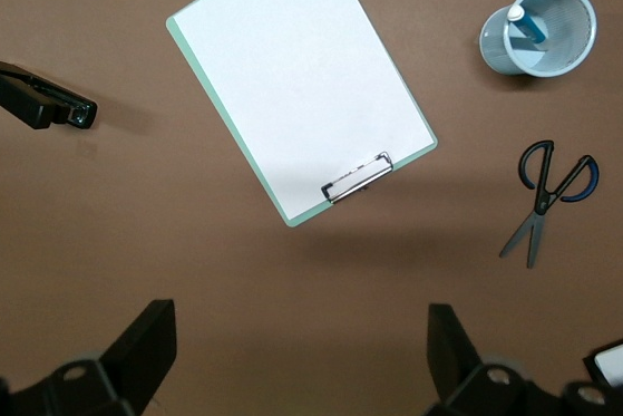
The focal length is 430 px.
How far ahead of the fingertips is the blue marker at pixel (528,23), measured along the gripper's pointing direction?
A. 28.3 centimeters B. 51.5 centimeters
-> A
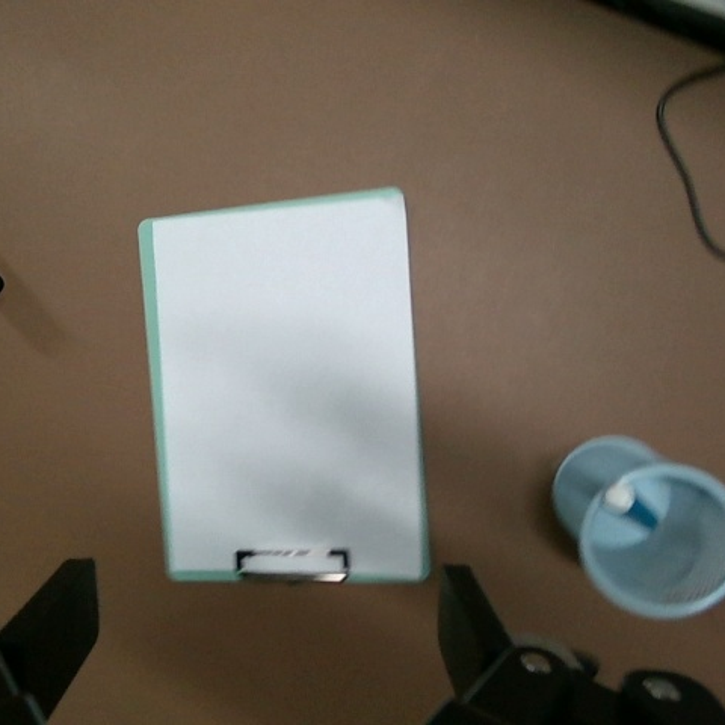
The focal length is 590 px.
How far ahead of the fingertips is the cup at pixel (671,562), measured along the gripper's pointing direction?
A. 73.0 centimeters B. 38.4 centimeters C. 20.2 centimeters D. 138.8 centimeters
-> C
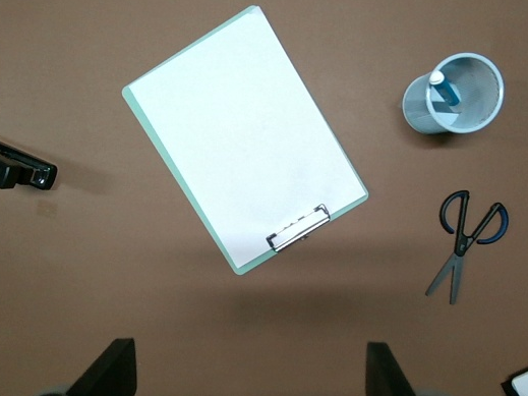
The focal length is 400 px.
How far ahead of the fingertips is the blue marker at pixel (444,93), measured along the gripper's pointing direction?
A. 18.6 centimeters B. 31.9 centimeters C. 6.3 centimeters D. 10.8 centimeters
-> B
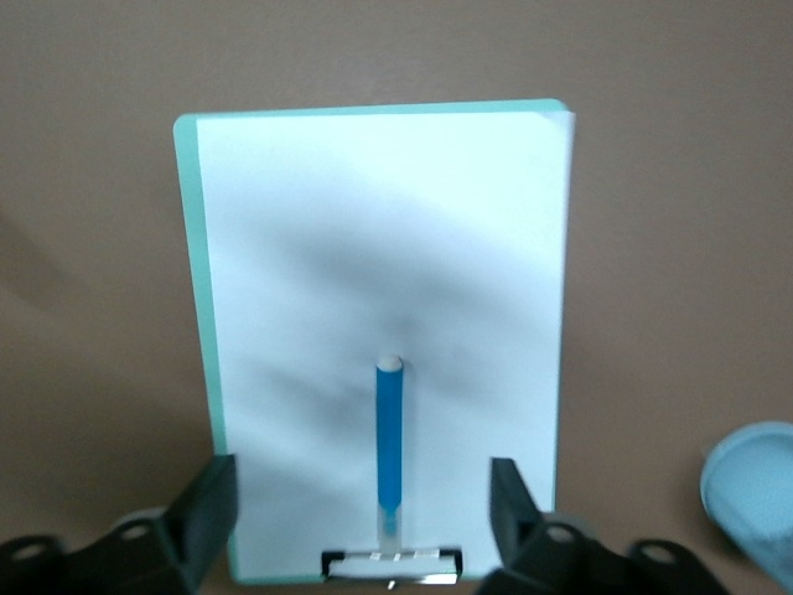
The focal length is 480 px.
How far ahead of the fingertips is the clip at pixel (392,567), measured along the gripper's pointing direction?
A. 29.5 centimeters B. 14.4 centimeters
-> B
